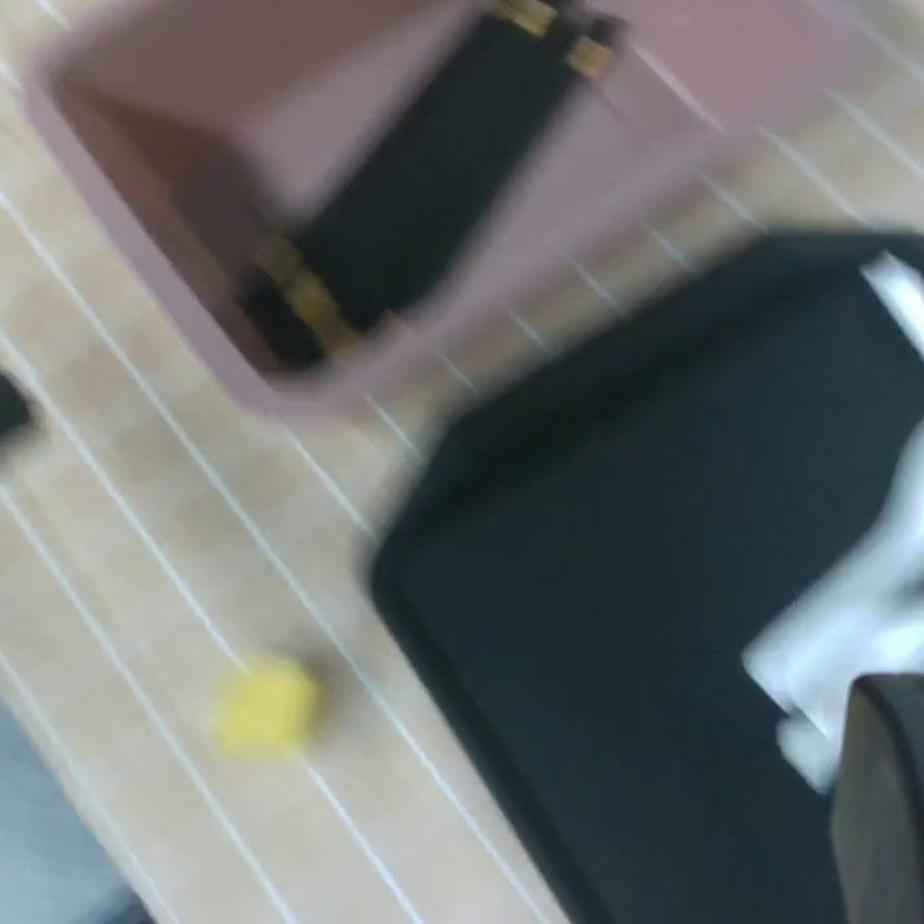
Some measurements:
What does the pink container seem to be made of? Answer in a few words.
Probably plastic
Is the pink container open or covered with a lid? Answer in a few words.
Open, with no lid
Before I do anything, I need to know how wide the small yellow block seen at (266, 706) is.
I'd say 4.1 centimeters.
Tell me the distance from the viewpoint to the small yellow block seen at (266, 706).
Approximately 46.3 centimeters.
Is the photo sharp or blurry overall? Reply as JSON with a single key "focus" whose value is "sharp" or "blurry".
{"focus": "blurry"}
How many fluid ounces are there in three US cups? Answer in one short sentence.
Three US cups hold 24 US fluid ounces.
